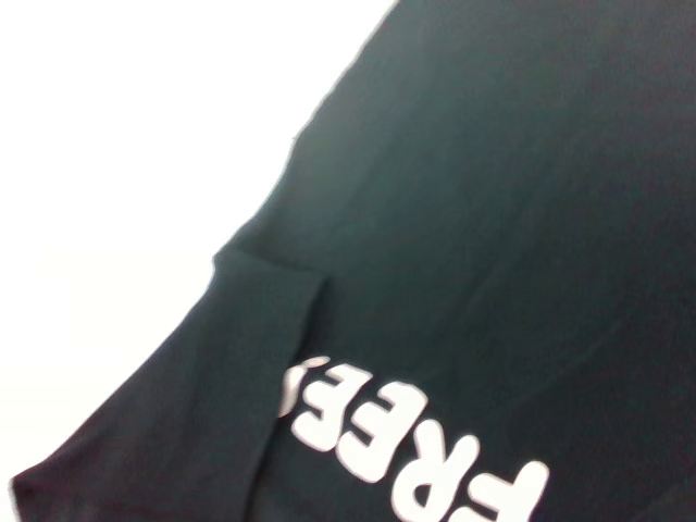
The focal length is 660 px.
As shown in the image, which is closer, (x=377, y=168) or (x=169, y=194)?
(x=377, y=168)

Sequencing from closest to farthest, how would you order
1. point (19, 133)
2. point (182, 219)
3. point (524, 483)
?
point (524, 483) → point (182, 219) → point (19, 133)

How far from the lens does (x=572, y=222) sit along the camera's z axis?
372mm

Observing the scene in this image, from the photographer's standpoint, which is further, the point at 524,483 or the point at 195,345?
the point at 195,345

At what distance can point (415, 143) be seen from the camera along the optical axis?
0.49m

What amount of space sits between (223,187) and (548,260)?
0.32m

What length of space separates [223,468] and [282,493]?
0.158ft

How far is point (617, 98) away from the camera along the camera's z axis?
41.1cm

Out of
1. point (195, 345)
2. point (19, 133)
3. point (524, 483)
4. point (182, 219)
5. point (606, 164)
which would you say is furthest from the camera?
point (19, 133)

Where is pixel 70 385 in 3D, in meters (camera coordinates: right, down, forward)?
(-0.224, 0.097, 0.522)

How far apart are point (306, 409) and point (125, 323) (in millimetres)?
220

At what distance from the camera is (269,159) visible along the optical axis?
22.75 inches

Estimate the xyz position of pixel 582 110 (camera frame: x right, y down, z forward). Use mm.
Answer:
(144, -96, 421)

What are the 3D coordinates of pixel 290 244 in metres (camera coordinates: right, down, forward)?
(-0.047, -0.013, 0.487)

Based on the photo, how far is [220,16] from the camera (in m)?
0.83

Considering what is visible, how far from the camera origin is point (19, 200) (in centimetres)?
73.4

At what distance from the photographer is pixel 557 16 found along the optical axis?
0.49 m

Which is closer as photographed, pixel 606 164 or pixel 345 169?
pixel 606 164

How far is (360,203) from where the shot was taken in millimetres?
476

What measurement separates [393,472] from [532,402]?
0.08 meters

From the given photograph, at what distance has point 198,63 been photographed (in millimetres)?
775

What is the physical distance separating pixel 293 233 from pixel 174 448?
0.17 meters

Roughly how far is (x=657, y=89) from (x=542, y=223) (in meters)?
0.11
